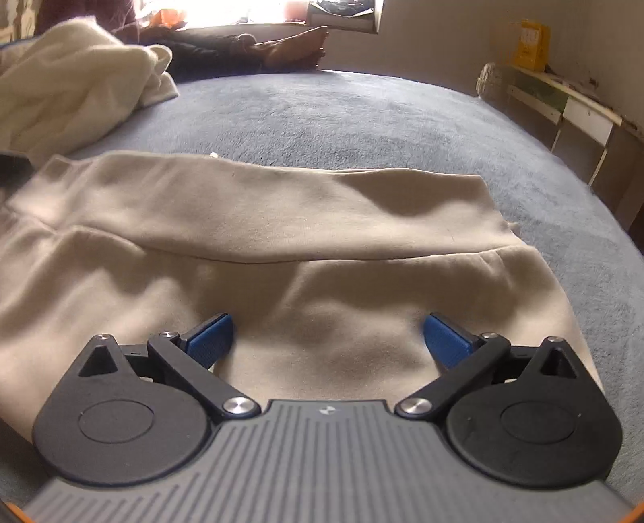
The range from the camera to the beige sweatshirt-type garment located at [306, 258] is 163 millimeters.
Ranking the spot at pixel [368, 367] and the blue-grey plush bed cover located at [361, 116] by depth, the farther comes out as the blue-grey plush bed cover located at [361, 116].
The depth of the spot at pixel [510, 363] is 76 millimeters.
